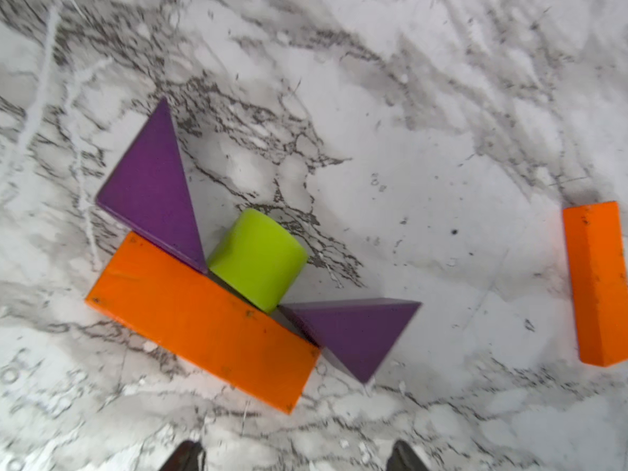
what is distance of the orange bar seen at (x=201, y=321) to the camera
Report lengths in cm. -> It's 13.8 cm away.
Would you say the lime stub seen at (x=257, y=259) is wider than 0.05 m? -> no
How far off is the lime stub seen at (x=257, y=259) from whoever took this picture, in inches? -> Depth: 5.6 in.
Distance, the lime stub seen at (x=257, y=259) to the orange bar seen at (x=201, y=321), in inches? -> I get 1.2 in.
